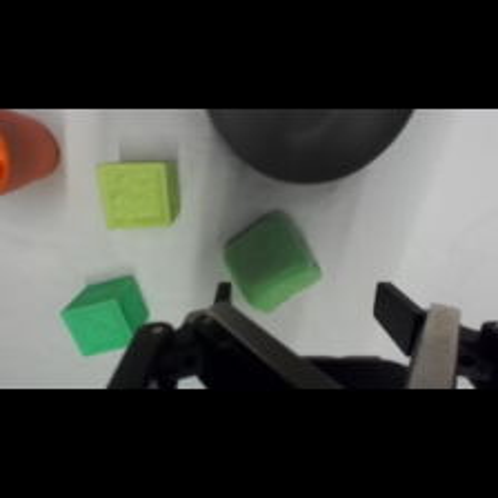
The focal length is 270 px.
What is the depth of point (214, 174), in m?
0.274
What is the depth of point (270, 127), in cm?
25.4
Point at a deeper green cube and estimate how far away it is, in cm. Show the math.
Location: (267, 261)
Opposite edges: (246, 229), (290, 293)
Size in pixels = √((290 - 246)² + (293 - 229)²) = 78 px
True size ≈ 7.9 cm
Depth = focal length × true size / size in pixels = 270 × 7.9 / 78 = 27.3 cm
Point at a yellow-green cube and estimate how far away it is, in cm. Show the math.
Location: (134, 194)
Opposite edges: (138, 163), (138, 227)
Size in pixels = 227 - 163 = 64 px
True size ≈ 5.4 cm
Depth = focal length × true size / size in pixels = 270 × 5.4 / 64 = 22.8 cm
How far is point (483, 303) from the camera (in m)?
0.357
